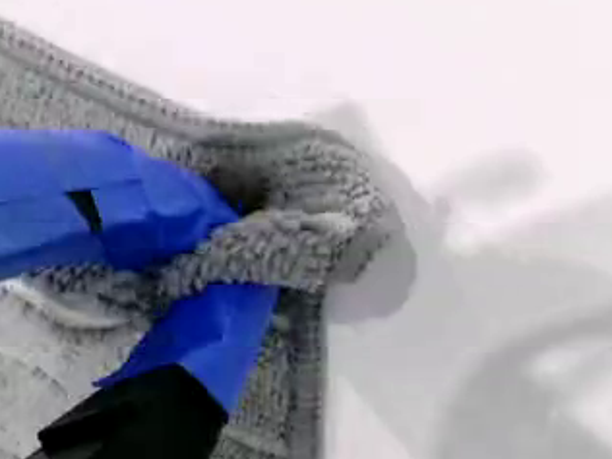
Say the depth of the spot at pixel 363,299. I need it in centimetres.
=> 15.7 cm
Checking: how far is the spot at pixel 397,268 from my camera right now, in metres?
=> 0.152 m
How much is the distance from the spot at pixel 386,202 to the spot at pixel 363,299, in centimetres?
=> 2.0 cm
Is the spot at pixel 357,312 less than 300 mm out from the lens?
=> yes
